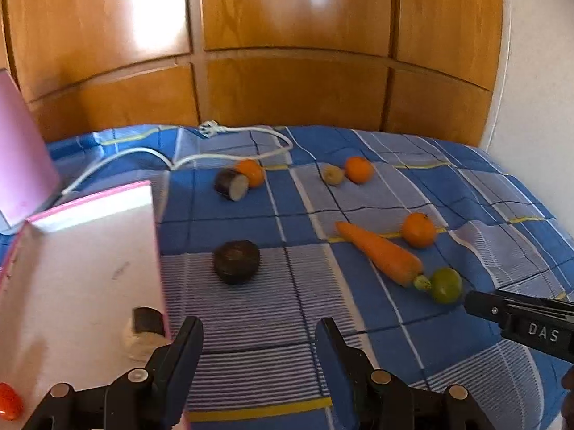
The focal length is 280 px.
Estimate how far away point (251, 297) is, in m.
0.218
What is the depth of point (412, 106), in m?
0.483
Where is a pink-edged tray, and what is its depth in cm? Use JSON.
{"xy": [51, 324], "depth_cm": 18.6}
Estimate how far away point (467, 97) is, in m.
0.461
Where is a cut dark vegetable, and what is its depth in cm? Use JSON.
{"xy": [232, 184], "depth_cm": 30.1}
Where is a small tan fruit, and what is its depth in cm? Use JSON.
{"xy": [333, 174], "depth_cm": 33.4}
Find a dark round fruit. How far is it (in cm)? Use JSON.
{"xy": [236, 261], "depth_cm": 22.0}
